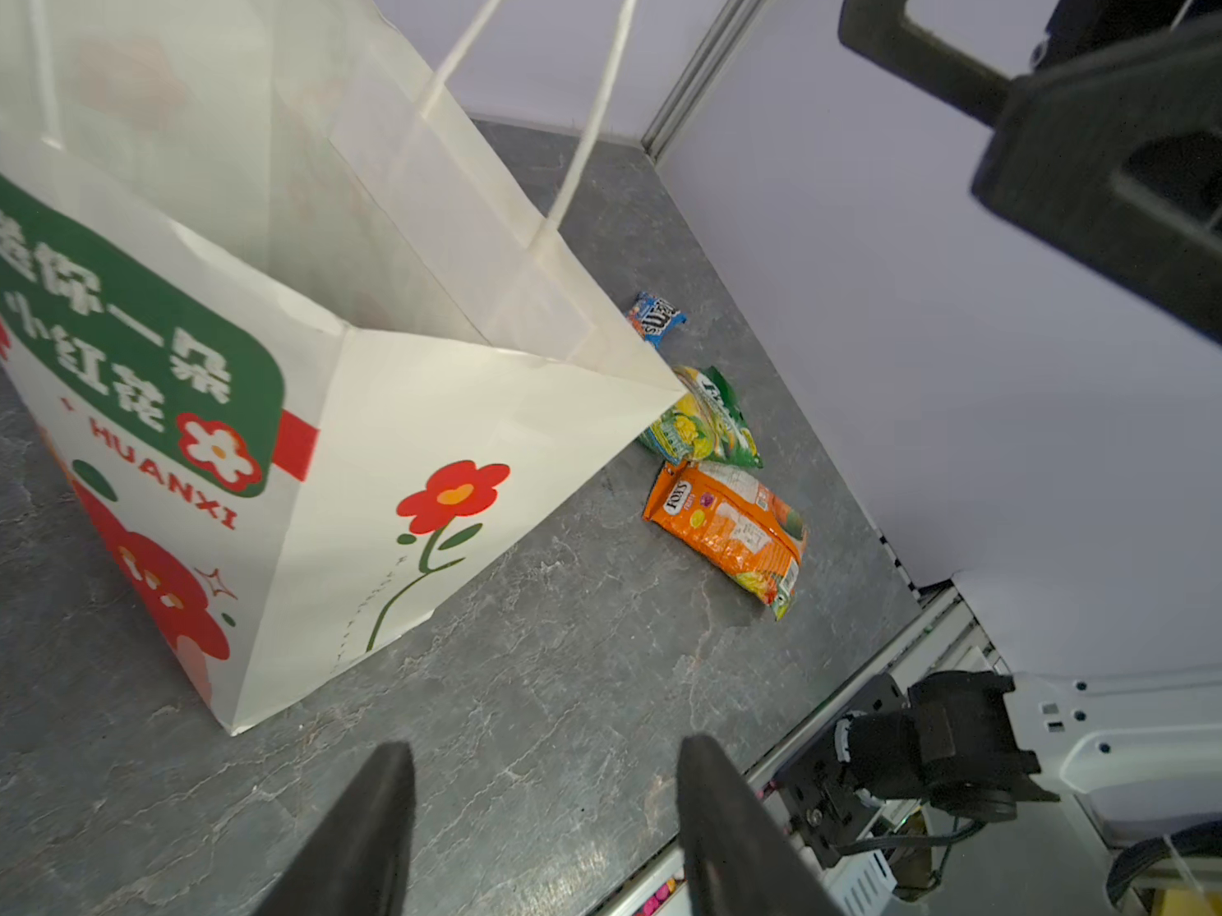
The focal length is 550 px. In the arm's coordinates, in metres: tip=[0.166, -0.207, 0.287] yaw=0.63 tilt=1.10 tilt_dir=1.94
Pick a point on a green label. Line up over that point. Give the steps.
Green label: at (145, 354)
Where the gripper would land: (304, 825)
Offset right in the picture ≈ -0.087 m
Offset up in the picture ≈ 0.087 m
Picture right, in the arm's axes = (cos(yaw), sin(yaw)) = (cos(0.63), sin(0.63)) = (0.808, 0.589)
Picture up, in the arm's axes = (-sin(yaw), cos(yaw)) = (-0.589, 0.808)
Move = offset right * picture right + offset up * picture up = -0.087 * (0.808, 0.589) + 0.087 * (-0.589, 0.808) = (-0.122, 0.019) m
Goal = tip + move = (0.166, -0.207) + (-0.122, 0.019) = (0.044, -0.188) m
Distance to move = sqrt((-0.122)^2 + 0.019^2) = 0.123 m
Lined up already (within 0.02 m)? 0.123 >= 0.02, so no
